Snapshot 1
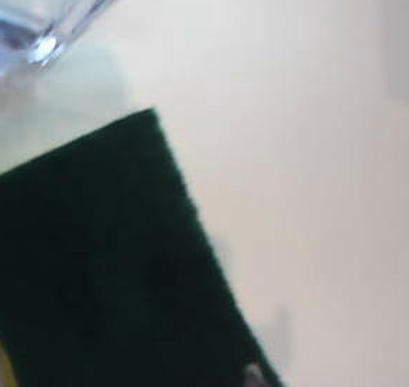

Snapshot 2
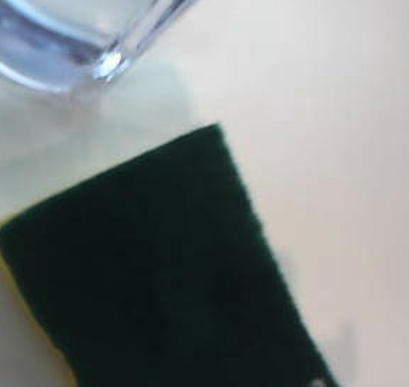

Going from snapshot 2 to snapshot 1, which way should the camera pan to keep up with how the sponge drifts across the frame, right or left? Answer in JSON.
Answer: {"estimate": "left"}
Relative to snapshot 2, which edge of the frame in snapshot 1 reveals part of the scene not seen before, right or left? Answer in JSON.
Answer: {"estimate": "right"}
